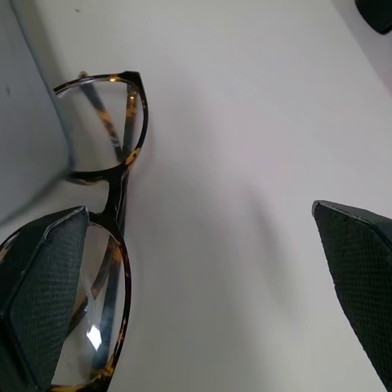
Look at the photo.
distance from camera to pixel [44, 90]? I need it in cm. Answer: Approximately 13.2 cm.
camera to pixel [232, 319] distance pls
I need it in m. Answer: Looks like 0.142 m.
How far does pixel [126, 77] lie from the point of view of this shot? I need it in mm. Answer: 161 mm, roughly.
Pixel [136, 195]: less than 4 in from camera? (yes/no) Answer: No
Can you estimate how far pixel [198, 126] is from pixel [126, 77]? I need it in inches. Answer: Just about 1.8 in.
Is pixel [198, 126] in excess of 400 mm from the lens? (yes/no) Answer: No
